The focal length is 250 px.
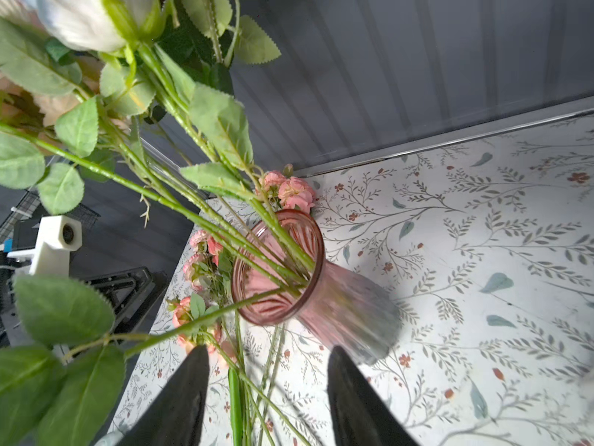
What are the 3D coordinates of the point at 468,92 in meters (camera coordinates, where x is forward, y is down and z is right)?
(0.392, -0.178, 0.247)

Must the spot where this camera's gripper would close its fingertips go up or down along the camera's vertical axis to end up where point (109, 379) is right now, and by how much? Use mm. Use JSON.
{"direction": "down", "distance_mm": 28}

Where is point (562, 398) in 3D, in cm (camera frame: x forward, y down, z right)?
(25.2, 14.3, 23.0)

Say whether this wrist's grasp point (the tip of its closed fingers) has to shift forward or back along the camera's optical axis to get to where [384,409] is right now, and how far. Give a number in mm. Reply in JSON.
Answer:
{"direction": "back", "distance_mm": 25}

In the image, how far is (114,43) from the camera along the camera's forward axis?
0.422 ft

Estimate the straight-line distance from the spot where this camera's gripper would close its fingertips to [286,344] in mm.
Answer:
351

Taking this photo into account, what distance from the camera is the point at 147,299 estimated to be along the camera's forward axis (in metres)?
0.246

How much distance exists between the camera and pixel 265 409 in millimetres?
384

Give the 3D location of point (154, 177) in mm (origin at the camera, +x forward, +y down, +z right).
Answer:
(200, -37, -122)

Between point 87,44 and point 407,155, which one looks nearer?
point 87,44

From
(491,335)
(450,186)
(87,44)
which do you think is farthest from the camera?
(450,186)

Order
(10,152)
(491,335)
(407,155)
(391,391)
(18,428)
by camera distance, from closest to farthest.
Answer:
(18,428)
(10,152)
(491,335)
(391,391)
(407,155)

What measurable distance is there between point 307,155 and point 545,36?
380 millimetres

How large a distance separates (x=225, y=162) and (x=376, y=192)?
13.29 inches

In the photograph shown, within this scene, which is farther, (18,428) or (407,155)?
(407,155)

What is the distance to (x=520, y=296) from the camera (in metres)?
0.296

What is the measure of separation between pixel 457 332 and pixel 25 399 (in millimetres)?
369

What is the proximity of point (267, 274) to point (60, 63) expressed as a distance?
22.1cm

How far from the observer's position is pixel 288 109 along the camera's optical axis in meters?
0.481

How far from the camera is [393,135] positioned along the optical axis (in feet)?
1.596

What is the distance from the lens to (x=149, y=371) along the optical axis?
0.573m

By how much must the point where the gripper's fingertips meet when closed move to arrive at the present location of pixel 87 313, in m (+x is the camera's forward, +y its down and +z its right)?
(0.027, -0.003, -0.099)

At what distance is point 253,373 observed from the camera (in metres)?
0.425

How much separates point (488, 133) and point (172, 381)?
48.9 centimetres

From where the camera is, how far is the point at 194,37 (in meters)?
0.162

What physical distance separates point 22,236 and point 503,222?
525mm

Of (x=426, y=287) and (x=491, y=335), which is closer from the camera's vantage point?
(x=491, y=335)
